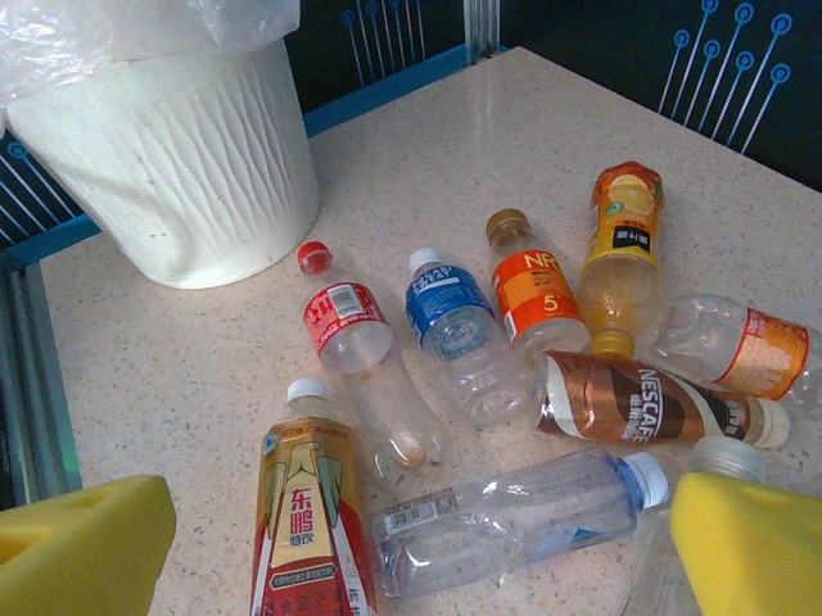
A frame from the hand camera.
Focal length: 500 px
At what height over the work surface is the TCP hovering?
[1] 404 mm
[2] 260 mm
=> [2] 260 mm
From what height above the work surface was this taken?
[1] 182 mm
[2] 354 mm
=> [2] 354 mm
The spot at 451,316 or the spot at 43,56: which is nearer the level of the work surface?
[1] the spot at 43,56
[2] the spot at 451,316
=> [2] the spot at 451,316
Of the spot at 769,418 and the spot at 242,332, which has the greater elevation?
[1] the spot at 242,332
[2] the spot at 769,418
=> [2] the spot at 769,418
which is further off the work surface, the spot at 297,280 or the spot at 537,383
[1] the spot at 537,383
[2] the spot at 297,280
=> [1] the spot at 537,383
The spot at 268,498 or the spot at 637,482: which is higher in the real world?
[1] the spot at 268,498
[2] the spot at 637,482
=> [1] the spot at 268,498
